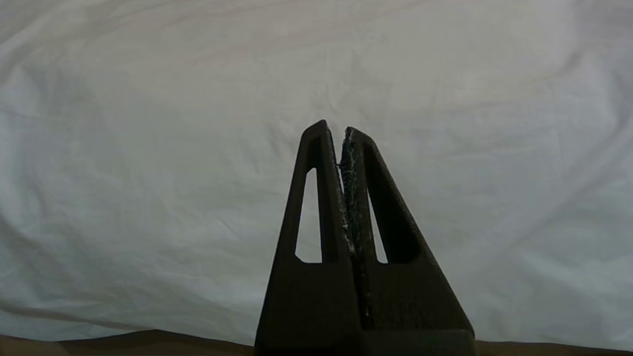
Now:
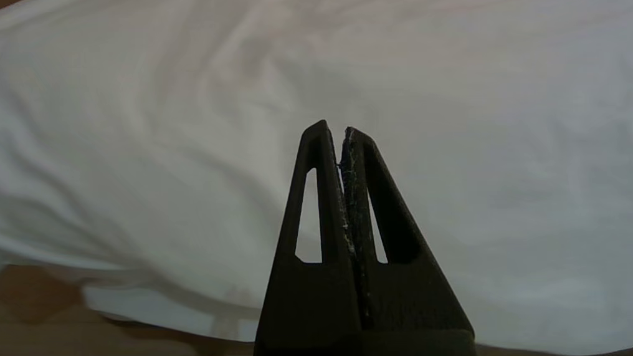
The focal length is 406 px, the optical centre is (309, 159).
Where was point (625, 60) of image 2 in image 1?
[365, 63]
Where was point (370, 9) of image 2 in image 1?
[153, 14]
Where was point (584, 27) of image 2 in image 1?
[343, 30]
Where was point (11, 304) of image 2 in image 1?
out of view
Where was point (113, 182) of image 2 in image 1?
out of view
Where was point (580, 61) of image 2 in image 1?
[318, 64]
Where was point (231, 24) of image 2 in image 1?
[16, 30]
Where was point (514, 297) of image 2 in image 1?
[239, 300]
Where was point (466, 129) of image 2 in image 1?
[178, 134]
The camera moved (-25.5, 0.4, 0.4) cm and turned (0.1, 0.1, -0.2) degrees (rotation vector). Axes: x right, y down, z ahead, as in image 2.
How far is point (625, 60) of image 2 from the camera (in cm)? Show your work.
Same point in image 1: (365, 63)
Lens distortion: small
Corrected for the turn = (365, 63) rotated by (-0.1, -0.1, 0.2) degrees = (365, 64)
Parallax in x = 365 - 625 = -260 px
Pixels from centre = 365 - 309 = 56 px
Depth = (focal length * move right - pixels from centre * move ahead) / parallax = (406 * (-25.5) - 56 * 0.4) / (-260) = (-10353 - 22.4) / (-260) = -10375.4 / (-260) = 39.9 cm
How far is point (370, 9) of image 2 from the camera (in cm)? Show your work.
Same point in image 1: (153, 14)
Lens distortion: small
Corrected for the turn = (153, 14) rotated by (-0.1, -0.1, 0.2) degrees = (153, 14)
Parallax in x = 153 - 370 = -217 px
Pixels from centre = 153 - 309 = -156 px
Depth = (focal length * move right - pixels from centre * move ahead) / parallax = (406 * (-25.5) - (-156) * 0.4) / (-217) = (-10353 - (-62.4)) / (-217) = -10290.6 / (-217) = 47.4 cm
